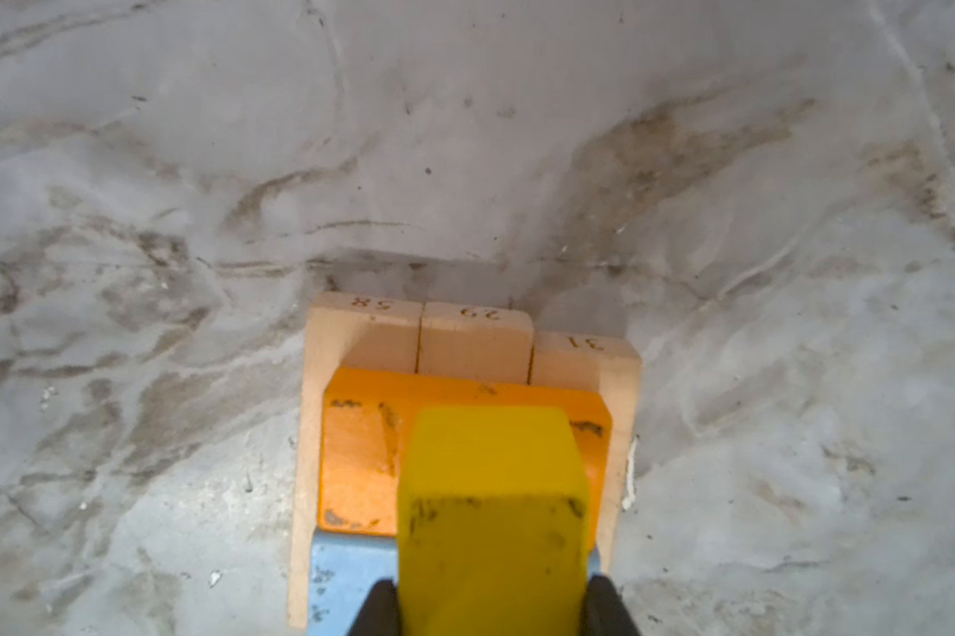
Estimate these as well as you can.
Would the left-right distance between the yellow block at (492, 481) and the blue block at (343, 589) start shrinking if the yellow block at (492, 481) rolled toward the right of the picture?
=> No.
When pixel columns are numbered from the right, which object has the smaller column index, the blue block at (343, 589) or the yellow block at (492, 481)?
=> The yellow block.
Sorting the blue block at (343, 589) and the orange block at (363, 456) by pixel row counted from the top, smallest first, which ends up first in the list: the orange block at (363, 456) or the blue block at (343, 589)?
=> The orange block.
With a dark bar growing down from the image's top, would the yellow block at (492, 481) stay uncovered longer than the blue block at (343, 589)?
=> No.
